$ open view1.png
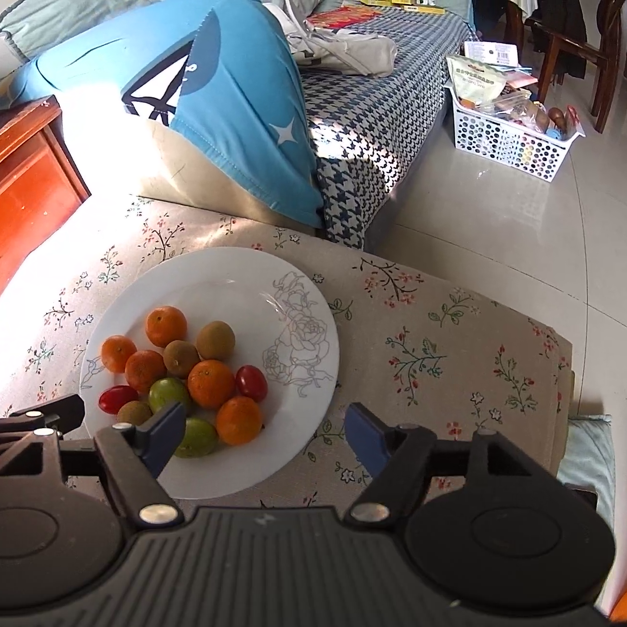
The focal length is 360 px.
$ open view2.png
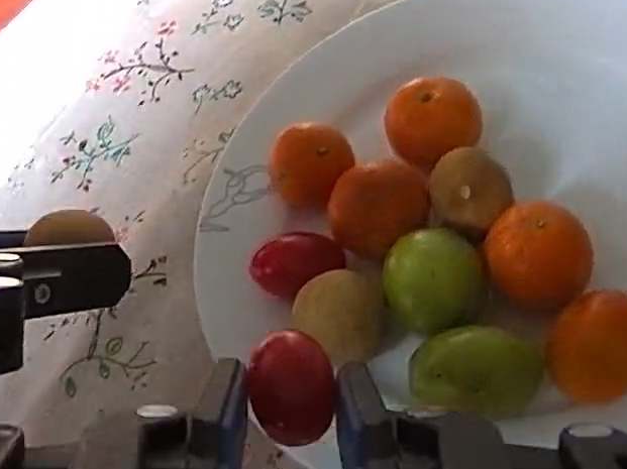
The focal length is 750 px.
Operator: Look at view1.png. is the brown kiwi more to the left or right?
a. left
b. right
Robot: a. left
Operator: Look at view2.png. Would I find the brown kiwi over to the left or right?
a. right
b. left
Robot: a. right
